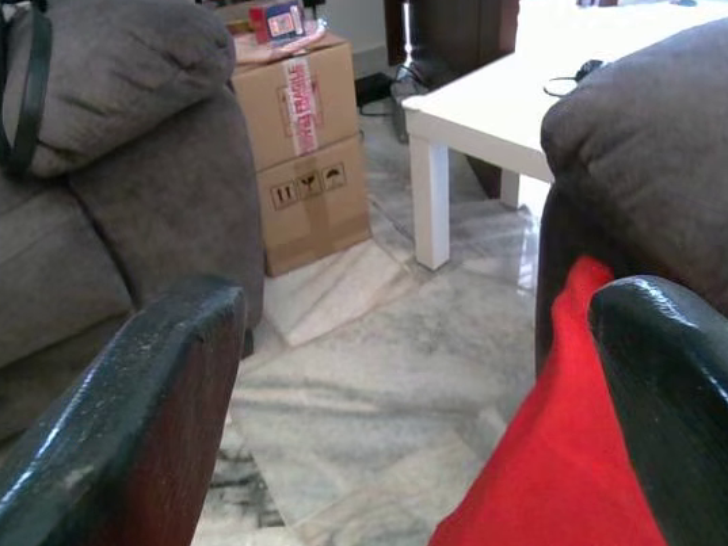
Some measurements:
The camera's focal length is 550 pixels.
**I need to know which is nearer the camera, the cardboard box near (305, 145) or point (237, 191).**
Point (237, 191).

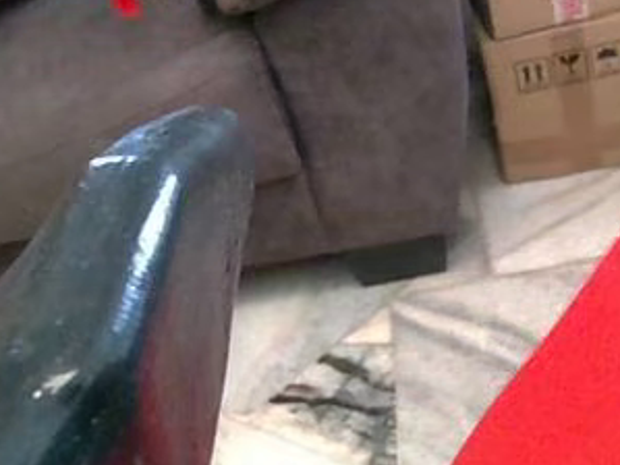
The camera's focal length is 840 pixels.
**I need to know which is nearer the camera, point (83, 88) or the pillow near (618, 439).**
The pillow near (618, 439).

